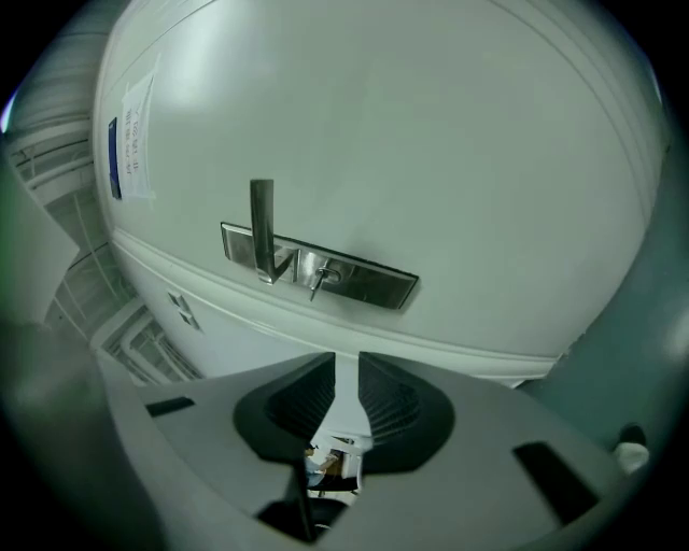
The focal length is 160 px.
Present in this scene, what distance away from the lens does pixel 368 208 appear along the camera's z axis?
0.187 metres

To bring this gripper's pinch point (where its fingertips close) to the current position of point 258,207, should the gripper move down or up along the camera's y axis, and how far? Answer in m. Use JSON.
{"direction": "up", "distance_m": 0.119}

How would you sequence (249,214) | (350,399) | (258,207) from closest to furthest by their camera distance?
(258,207)
(249,214)
(350,399)

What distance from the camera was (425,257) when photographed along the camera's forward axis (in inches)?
8.20

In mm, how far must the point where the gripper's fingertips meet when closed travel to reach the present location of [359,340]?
231

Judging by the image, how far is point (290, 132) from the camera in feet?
0.494

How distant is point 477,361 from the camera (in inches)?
12.28

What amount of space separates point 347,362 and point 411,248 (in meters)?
0.330

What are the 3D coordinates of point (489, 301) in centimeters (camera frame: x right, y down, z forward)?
(25.0, 4.9, 22.6)

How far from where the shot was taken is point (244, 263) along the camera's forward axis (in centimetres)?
25.9

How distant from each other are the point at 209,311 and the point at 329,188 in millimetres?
506

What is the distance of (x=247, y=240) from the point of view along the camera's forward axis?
23.2 centimetres

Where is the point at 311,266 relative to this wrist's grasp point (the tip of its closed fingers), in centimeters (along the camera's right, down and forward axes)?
(-4.3, -6.4, 12.9)

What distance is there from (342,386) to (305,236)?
1.636ft

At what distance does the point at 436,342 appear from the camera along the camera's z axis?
0.999 feet

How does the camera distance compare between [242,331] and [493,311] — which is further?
[242,331]

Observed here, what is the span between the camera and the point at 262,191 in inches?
5.39

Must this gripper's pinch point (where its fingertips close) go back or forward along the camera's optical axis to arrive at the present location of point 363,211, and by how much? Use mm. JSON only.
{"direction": "forward", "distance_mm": 84}

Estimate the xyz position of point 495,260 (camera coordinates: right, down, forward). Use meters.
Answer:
(0.220, -0.019, 0.187)

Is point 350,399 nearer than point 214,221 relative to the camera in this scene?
No

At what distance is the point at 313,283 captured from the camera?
0.252 m

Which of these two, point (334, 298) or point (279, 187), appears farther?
point (334, 298)

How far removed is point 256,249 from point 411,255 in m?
0.194

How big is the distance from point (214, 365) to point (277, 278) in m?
1.070

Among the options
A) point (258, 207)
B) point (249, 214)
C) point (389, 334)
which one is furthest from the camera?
point (389, 334)

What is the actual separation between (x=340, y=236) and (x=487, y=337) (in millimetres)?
373

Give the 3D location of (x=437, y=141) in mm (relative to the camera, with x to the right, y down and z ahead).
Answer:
(99, -142, 132)
